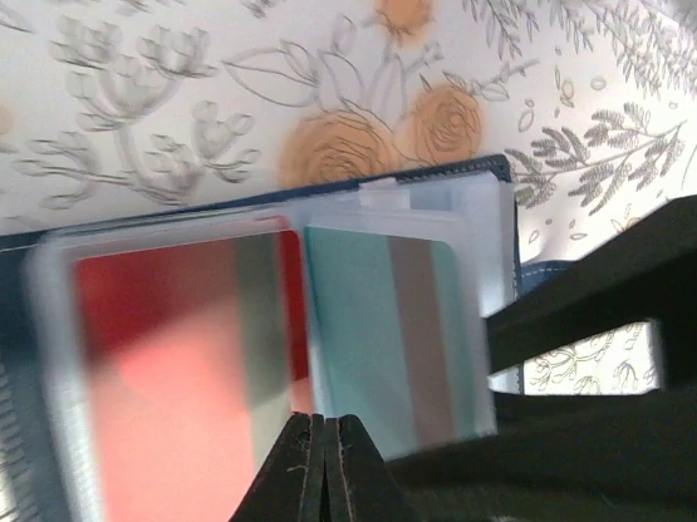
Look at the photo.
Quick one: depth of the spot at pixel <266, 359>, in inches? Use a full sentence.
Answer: Seen from the camera, the spot at pixel <266, 359> lies at a depth of 5.6 inches.
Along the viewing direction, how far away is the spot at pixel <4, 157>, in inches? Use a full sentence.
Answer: The spot at pixel <4, 157> has a depth from the camera of 4.5 inches.
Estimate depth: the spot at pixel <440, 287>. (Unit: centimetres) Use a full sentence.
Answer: The spot at pixel <440, 287> lies at roughly 10.5 centimetres from the camera.
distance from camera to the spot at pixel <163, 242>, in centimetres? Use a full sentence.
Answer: From the viewpoint of this photo, the spot at pixel <163, 242> is 12.7 centimetres away.
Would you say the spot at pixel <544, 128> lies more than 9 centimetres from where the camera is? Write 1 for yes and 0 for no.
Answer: 1
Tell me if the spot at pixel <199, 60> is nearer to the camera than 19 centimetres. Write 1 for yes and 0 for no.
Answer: 1
